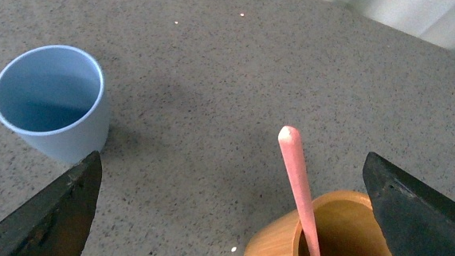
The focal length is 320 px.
### What's the sideways correction so the jaws line up with the blue cup?
1) 14.3cm to the left 2) 14.3cm to the right
1

### How long is a straight line from the fingertips to the thin pink-red stick?
1) 7.9cm 2) 3.9cm
2

### What's the forward offset of the blue cup from the fingertips along the tool axis?
1) 16.4cm 2) 49.2cm 3) 28.4cm
1

